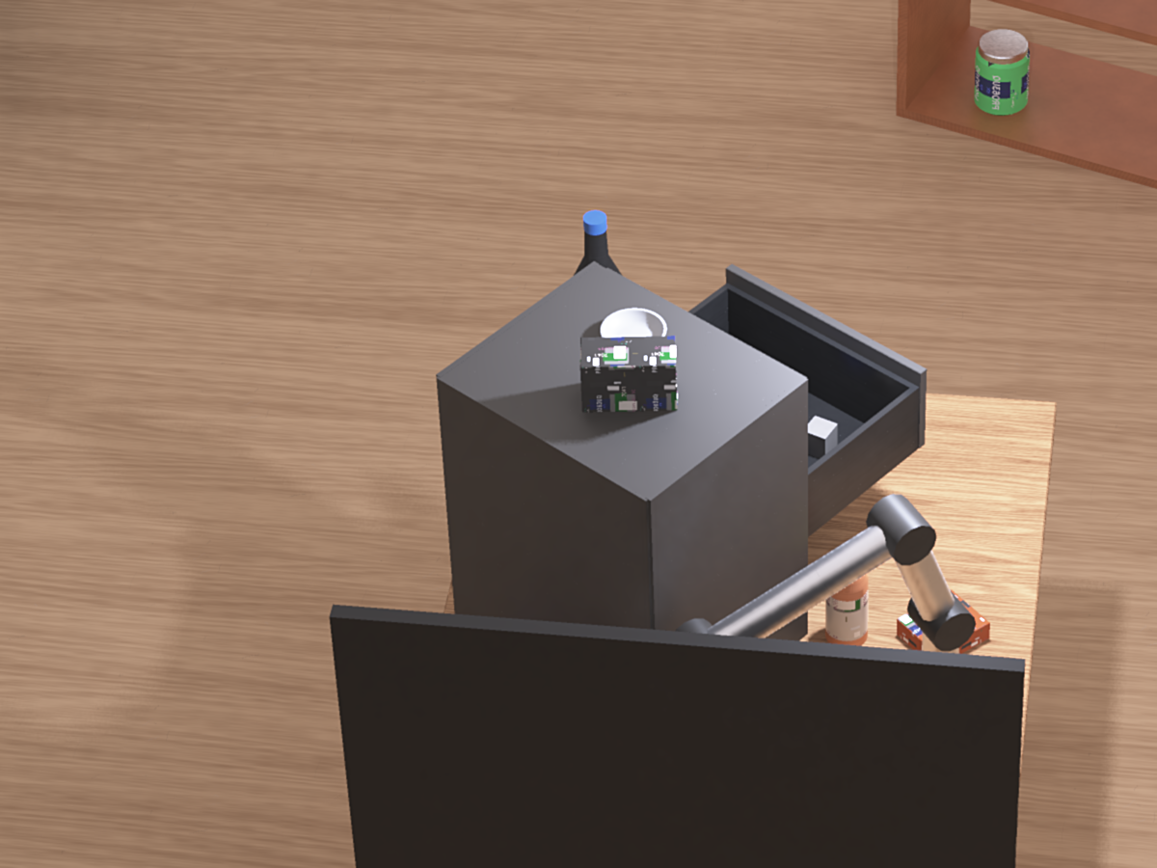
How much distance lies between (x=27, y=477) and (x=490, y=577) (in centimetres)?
149.1

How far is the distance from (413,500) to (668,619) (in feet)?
4.754

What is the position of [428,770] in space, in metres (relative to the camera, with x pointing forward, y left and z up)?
(4.729, 0.170, -0.381)

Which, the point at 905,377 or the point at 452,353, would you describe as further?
the point at 452,353

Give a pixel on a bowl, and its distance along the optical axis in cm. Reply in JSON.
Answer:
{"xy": [633, 324], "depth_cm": 503.0}

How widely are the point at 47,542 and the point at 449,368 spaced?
1.491 m

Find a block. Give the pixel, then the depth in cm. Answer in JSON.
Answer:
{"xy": [821, 437], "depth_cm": 522.5}

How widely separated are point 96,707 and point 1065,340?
5.414ft

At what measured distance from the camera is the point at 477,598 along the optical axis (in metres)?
5.176

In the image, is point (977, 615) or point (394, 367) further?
point (394, 367)

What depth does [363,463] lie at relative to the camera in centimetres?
641.5

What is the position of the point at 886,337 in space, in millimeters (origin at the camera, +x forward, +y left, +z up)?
(6594, -487, 153)

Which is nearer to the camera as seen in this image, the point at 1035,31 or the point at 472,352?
the point at 472,352

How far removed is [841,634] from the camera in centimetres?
518.7

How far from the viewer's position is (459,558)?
515.7cm

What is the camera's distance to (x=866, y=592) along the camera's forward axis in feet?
16.921

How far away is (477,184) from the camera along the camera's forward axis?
692.5 centimetres

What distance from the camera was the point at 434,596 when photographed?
6187 mm

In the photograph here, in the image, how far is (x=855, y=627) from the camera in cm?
518.0
